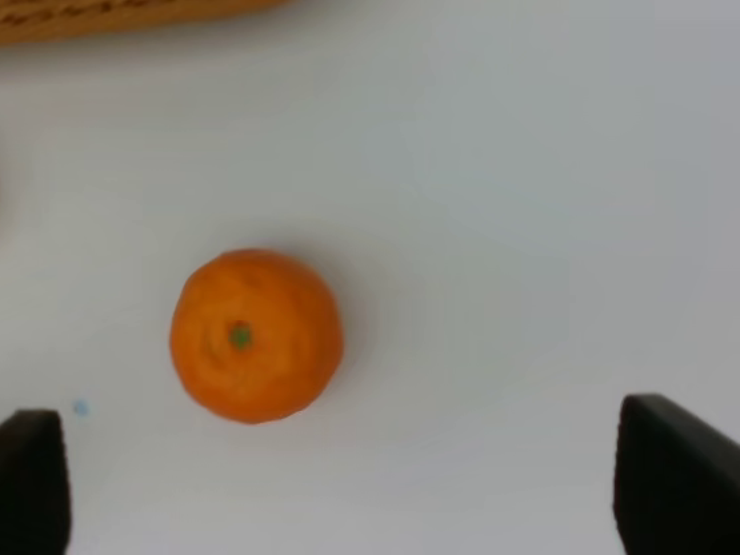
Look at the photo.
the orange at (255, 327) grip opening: 6.9 cm
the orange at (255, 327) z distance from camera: 31.2 cm
